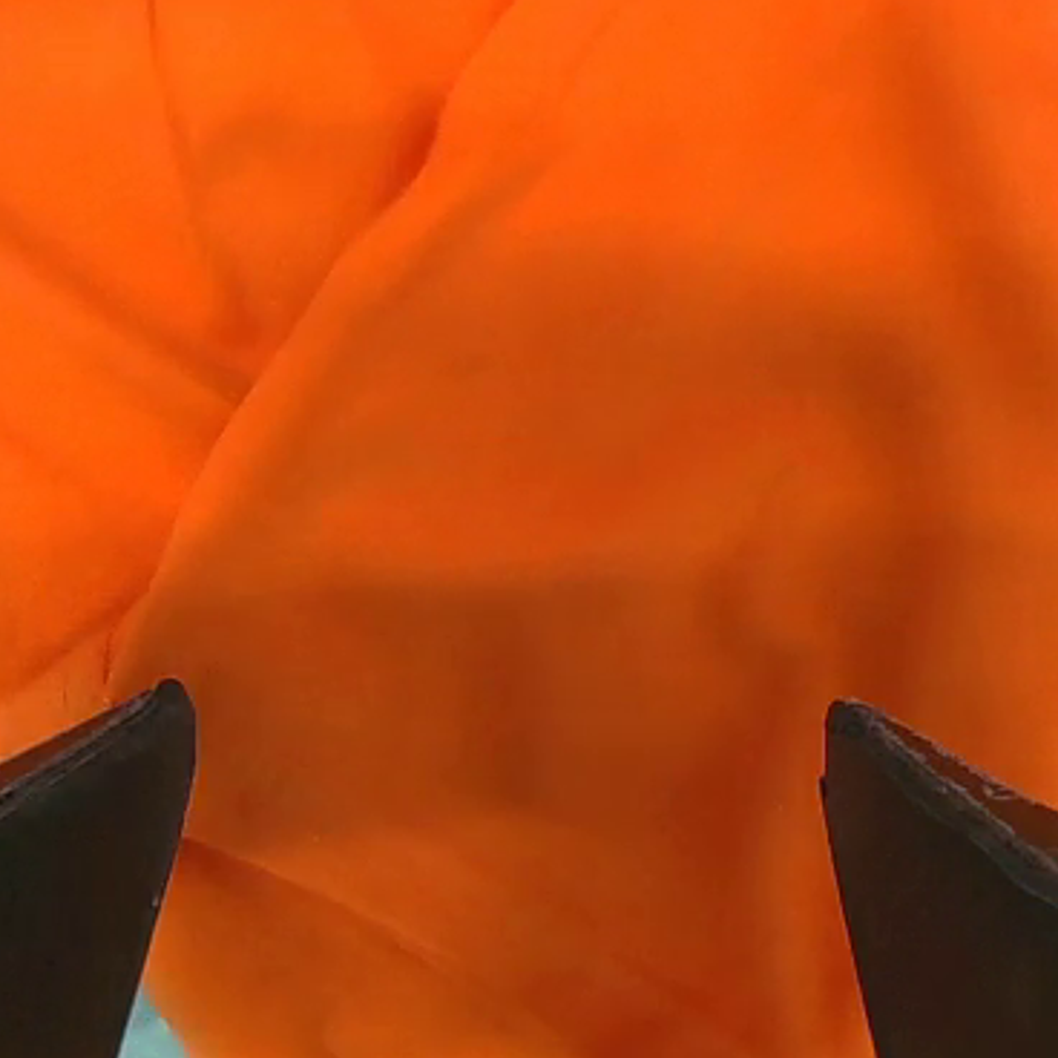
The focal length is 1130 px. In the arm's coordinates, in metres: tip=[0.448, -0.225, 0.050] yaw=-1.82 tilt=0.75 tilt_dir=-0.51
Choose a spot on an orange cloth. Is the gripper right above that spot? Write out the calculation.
Orange cloth: pixel (536, 343)
Where the gripper would land: (465, 668)
Offset right in the image: about 0.012 m
Offset up in the image: about 0.050 m
Image right, in the arm's axes = (cos(yaw), sin(yaw)) = (cos(-1.82), sin(-1.82)) = (-0.247, -0.969)
Image up, in the arm's axes = (-sin(yaw), cos(yaw)) = (0.969, -0.247)
Move = offset right * image right + offset up * image up = 0.012 * (-0.247, -0.969) + 0.050 * (0.969, -0.247) = (0.045, -0.024) m
Target = tip + move = (0.448, -0.225) + (0.045, -0.024) = (0.493, -0.249) m
Length of the move = sqrt(0.045^2 + (-0.024)^2) = 0.051 m
Lined up (within 0.02 m)? 0.051 >= 0.02, so no
